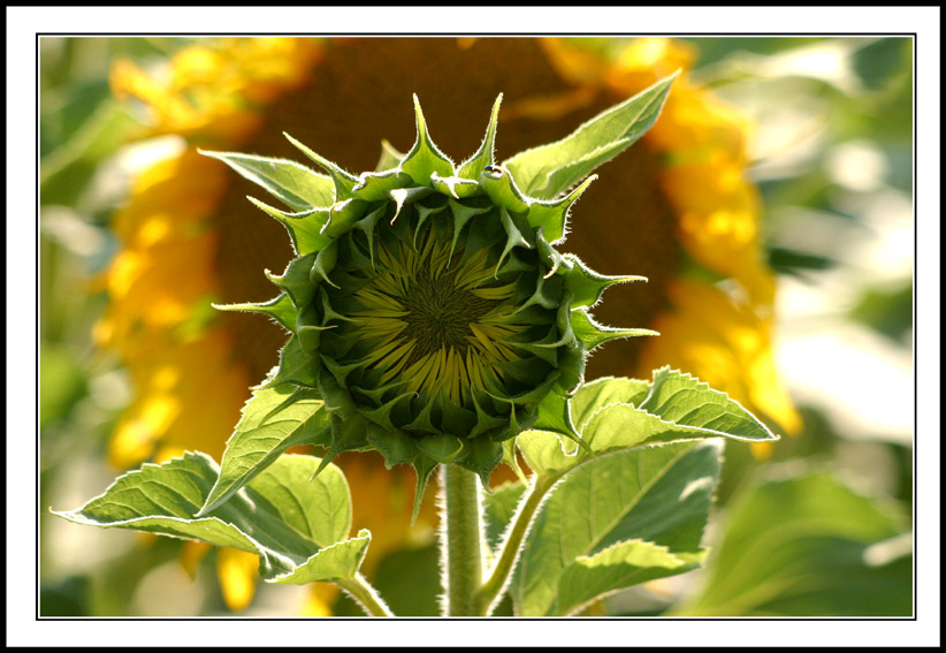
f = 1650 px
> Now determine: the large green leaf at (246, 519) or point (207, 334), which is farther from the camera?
That would be point (207, 334).
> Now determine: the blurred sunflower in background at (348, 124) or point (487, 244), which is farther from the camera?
That would be the blurred sunflower in background at (348, 124).
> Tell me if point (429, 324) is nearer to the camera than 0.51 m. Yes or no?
Yes
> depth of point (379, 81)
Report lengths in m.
Close to 0.668 m.
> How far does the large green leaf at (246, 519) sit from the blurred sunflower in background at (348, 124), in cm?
Just about 29.6 cm.
